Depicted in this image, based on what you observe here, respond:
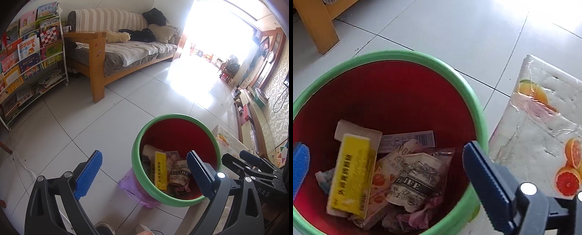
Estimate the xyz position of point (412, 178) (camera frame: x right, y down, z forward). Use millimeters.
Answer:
(-30, 81, 284)

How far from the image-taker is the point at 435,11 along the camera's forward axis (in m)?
1.043

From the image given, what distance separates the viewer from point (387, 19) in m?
1.016

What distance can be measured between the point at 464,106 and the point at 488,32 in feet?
2.778

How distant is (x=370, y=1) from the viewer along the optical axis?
109.8 cm

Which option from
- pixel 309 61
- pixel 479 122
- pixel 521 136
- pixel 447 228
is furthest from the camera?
pixel 309 61

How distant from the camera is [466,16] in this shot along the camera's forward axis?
1.024m

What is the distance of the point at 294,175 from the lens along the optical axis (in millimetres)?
83

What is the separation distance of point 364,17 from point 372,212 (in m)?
1.032

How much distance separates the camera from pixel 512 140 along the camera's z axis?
25.4cm

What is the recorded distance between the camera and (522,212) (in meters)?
0.072

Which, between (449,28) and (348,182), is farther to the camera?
(449,28)

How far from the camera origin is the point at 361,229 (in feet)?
0.940

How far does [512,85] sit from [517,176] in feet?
2.160

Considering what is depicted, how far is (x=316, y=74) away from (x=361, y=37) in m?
0.283

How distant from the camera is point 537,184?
23.0cm

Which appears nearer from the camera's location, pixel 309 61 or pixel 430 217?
pixel 430 217

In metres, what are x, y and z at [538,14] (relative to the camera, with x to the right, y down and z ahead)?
(0.598, -0.533, 1.060)

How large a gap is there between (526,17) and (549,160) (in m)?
1.043

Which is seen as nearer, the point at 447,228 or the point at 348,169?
the point at 447,228

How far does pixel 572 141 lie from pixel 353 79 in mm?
312

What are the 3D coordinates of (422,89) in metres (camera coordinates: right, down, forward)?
(-0.019, -0.037, 0.293)

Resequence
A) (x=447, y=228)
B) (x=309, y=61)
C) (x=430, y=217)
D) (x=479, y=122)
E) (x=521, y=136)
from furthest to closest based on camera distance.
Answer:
(x=309, y=61)
(x=430, y=217)
(x=521, y=136)
(x=479, y=122)
(x=447, y=228)
